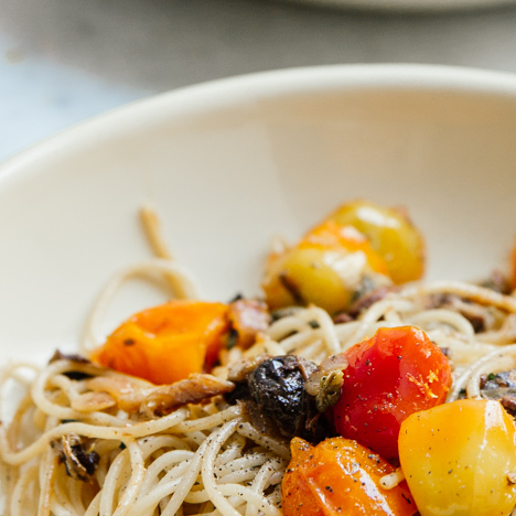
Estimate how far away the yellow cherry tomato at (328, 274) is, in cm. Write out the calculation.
Endpoints: (268, 305), (375, 251)
Physical size ≈ 2.0 cm
Size in pixels = √((375 - 268)² + (305 - 251)²) = 120 px
Focal length ≈ 2510 px
Depth = focal length × physical size / size in pixels = 2510 × 2.0 / 120 = 41.8 cm
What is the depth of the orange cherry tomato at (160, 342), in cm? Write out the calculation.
Endpoints: (93, 357), (228, 313)
Physical size ≈ 2.3 cm
Size in pixels = √((228 - 93)² + (357 - 313)²) = 142 px
Depth = focal length × physical size / size in pixels = 2510 × 2.3 / 142 = 40.7 cm
